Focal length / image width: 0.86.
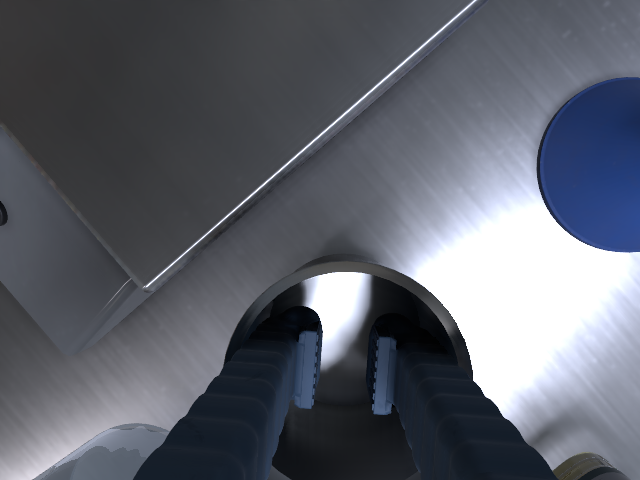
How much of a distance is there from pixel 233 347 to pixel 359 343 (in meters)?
0.13

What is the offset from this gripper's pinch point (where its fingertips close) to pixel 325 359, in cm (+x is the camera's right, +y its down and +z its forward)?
(-1.0, 1.4, 5.6)

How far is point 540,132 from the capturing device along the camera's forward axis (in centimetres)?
37.0

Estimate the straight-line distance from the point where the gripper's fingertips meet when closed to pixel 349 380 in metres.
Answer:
0.06

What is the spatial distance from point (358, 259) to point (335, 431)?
0.318 ft

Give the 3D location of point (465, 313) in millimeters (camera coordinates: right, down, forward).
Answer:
(99, 50, 375)

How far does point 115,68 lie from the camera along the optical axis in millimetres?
273

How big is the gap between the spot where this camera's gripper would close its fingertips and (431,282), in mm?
106

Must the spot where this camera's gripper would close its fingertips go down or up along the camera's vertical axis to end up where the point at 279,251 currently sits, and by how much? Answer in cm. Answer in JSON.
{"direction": "up", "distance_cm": 5.5}

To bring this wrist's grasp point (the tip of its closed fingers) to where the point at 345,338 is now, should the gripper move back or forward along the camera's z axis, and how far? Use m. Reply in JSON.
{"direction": "forward", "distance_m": 0.055}

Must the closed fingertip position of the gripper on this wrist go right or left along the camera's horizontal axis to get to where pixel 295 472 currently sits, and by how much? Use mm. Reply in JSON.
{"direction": "left", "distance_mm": 24}

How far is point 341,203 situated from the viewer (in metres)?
0.38

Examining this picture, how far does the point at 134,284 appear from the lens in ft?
0.97

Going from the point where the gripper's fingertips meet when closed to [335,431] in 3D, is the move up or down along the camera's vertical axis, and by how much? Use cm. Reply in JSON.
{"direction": "down", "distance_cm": 4.4}

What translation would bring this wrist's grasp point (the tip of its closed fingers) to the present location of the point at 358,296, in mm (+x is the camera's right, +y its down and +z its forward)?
(11, -27, 53)

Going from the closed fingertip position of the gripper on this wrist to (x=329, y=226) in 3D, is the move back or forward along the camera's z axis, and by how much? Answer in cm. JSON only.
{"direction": "forward", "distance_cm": 8.0}

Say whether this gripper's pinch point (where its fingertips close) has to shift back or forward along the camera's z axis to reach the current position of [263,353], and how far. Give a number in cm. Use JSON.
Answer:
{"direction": "back", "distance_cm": 7.5}

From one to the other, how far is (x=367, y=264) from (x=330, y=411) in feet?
0.47

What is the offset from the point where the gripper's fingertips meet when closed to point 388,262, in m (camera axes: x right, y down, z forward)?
(0.034, -0.047, 0.080)

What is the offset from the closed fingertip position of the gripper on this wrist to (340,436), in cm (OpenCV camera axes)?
(-0.2, 4.4, 0.4)
